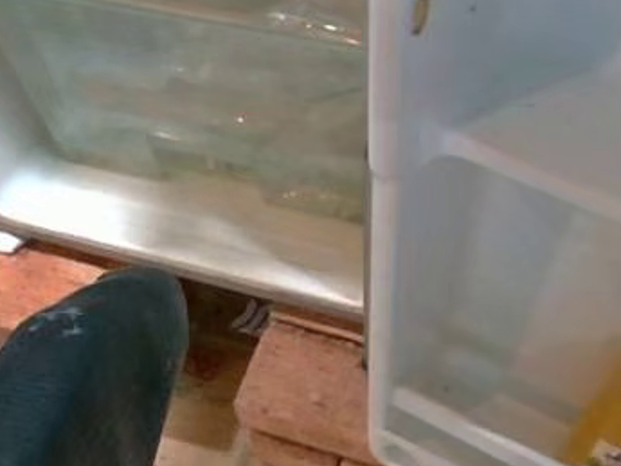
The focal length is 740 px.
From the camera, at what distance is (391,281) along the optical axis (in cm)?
35.6

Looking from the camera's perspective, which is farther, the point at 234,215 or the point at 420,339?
the point at 234,215

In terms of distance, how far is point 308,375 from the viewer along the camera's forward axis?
0.685 meters

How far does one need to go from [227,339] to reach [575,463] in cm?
54.3

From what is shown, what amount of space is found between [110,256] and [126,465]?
0.687m

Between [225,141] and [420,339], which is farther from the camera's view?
[225,141]

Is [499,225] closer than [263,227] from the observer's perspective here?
Yes

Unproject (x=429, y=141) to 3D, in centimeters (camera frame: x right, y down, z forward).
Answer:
(4.6, -3.5, 28.0)

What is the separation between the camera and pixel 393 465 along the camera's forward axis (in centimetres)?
52.3

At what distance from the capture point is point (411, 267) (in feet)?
1.156

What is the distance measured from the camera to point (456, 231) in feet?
1.179

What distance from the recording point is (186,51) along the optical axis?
59.7cm

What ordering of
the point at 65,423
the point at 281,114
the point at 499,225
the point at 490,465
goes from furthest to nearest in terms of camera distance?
1. the point at 281,114
2. the point at 490,465
3. the point at 499,225
4. the point at 65,423

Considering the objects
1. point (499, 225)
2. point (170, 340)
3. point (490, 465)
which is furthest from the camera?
point (490, 465)

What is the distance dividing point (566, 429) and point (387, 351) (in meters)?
0.150

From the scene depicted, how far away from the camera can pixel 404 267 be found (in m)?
0.348

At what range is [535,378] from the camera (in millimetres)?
472

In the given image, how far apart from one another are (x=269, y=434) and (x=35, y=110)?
0.392 metres

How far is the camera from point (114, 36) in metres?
0.608

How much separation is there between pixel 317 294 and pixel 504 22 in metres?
0.438

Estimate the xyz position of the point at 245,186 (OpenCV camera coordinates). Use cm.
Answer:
(-6.2, -4.5, 73.0)

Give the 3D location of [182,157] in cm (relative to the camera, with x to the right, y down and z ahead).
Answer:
(-12.2, -7.2, 72.2)

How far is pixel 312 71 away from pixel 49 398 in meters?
0.523
